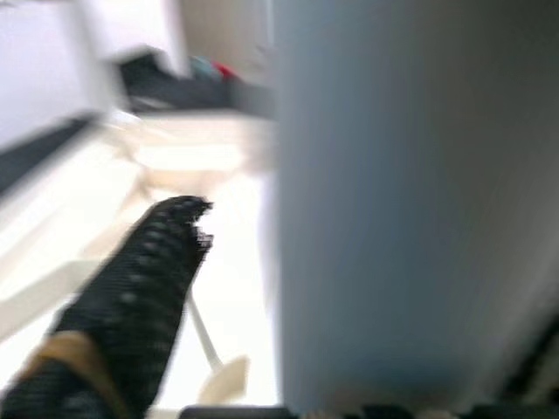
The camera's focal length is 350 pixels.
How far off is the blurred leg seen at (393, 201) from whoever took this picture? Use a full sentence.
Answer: The blurred leg seen at (393, 201) sits 57 millimeters from the camera.
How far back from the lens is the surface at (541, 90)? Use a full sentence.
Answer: Looking through the camera, the surface at (541, 90) is about 46 millimeters away.
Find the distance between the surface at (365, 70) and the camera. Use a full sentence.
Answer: The surface at (365, 70) sits 48 millimeters from the camera.
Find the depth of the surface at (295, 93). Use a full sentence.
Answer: In camera coordinates, the surface at (295, 93) has a depth of 53 millimeters.
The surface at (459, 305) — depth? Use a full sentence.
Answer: From the lens, the surface at (459, 305) is about 67 millimeters away.
